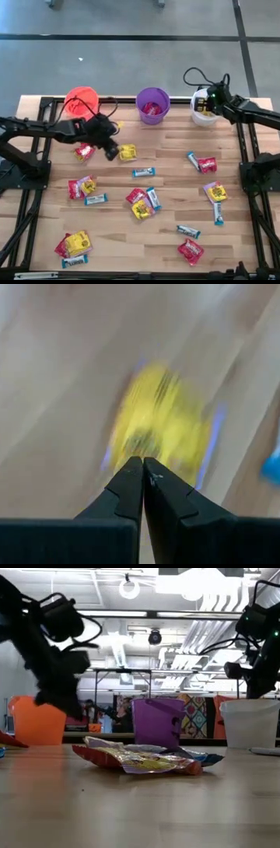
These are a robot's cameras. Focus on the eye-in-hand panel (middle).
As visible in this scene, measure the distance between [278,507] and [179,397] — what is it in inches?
4.46

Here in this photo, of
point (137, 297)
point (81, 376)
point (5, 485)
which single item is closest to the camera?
point (5, 485)

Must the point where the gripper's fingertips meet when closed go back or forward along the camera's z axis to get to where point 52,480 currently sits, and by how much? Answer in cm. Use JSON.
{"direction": "forward", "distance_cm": 4.0}

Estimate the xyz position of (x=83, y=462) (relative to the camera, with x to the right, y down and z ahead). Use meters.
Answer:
(-0.036, 0.024, 0.157)

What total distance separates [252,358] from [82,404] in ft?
0.49

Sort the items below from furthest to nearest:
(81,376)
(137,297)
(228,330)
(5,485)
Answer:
(228,330) > (137,297) > (81,376) > (5,485)

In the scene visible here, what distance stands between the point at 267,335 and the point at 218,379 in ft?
0.23

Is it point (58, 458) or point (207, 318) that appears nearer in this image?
point (58, 458)

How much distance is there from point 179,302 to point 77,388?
0.12 metres

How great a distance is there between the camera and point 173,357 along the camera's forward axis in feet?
0.65

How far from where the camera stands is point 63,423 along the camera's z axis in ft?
0.52

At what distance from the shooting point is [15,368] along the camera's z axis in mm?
158

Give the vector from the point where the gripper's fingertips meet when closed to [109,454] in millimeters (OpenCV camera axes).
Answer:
(-22, 0, 54)

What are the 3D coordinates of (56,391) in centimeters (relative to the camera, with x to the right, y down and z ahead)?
(-5.5, -2.1, 16.2)

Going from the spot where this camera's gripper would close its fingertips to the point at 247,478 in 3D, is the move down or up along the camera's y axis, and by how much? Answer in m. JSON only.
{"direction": "down", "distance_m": 0.020}

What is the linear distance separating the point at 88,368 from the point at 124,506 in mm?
129

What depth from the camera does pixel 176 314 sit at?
0.678 feet

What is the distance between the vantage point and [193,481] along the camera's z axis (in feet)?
0.54

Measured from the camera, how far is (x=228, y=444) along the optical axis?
0.19 m

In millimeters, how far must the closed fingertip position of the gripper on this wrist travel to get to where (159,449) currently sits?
42

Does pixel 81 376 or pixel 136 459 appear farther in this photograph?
pixel 81 376

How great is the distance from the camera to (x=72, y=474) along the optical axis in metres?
0.15

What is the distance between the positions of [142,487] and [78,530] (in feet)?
0.17

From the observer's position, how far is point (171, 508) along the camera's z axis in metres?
0.07

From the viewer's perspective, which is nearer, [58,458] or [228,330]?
[58,458]

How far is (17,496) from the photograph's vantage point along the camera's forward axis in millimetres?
141

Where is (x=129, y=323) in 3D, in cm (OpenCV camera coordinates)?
(-0.8, -7.6, 19.1)
